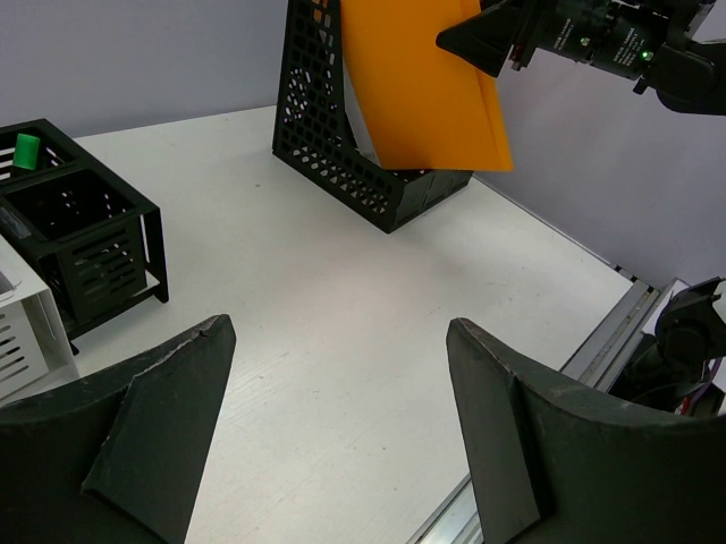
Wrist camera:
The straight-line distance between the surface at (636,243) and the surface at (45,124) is 87 centimeters.
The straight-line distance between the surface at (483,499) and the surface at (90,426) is 9 centimeters.
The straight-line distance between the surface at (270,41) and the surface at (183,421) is 85 centimeters.
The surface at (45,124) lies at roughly 45 centimeters from the camera.
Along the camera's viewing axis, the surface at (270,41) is 81 centimeters out.
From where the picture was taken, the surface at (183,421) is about 11 centimeters away.
